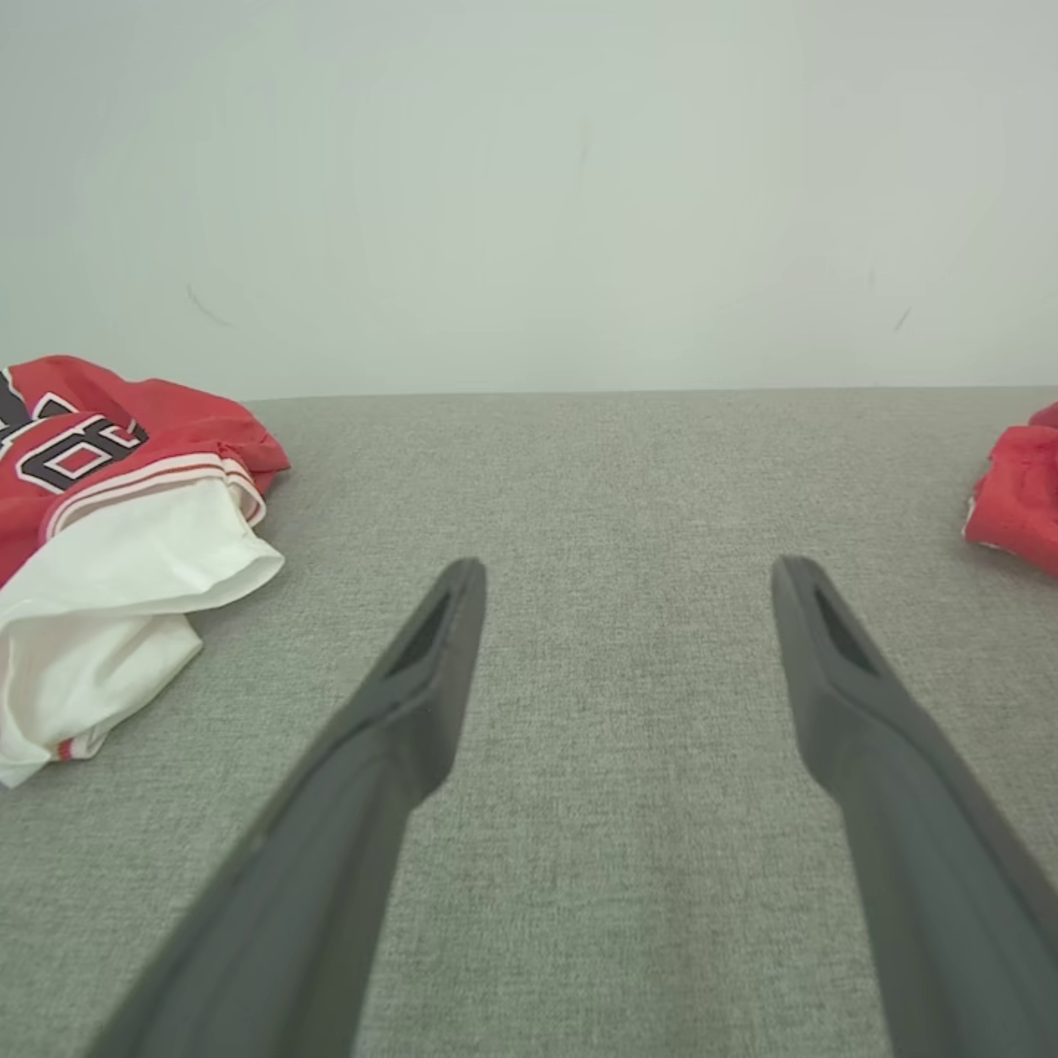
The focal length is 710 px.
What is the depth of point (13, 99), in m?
0.494
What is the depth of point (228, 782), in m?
0.205
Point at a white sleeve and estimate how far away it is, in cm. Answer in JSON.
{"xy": [81, 644], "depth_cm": 21.3}
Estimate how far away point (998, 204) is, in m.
0.556
